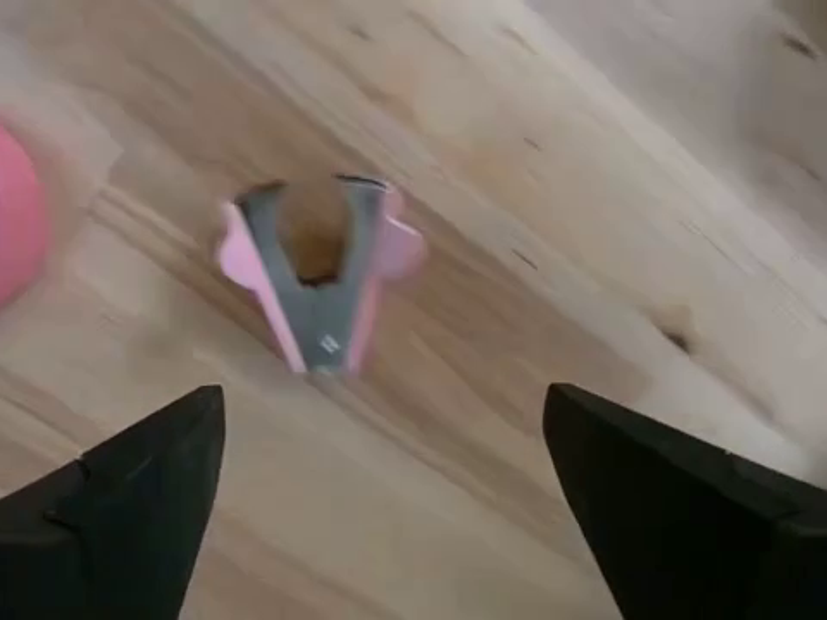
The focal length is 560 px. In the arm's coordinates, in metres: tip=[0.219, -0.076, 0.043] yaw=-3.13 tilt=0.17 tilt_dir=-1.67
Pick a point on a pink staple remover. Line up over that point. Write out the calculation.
Pink staple remover: at (321, 316)
Spot straight below the gripper: (373, 334)
Offset right in the picture ~ -0.015 m
Offset up in the picture ~ 0.007 m
Picture right, in the arm's axes = (cos(yaw), sin(yaw)) = (cos(-3.13), sin(-3.13)) = (-1.000, -0.012)
Picture up, in the arm's axes = (-sin(yaw), cos(yaw)) = (0.012, -1.000)
Move = offset right * picture right + offset up * picture up = -0.015 * (-1.000, -0.012) + 0.007 * (0.012, -1.000) = (0.015, -0.007) m
New position = tip + move = (0.219, -0.076) + (0.015, -0.007) = (0.234, -0.083) m
Distance to move = sqrt(0.015**2 + (-0.007)**2) = 0.017 m
Lined up before the move (within 0.02 m)? 0.017 < 0.02, so yes
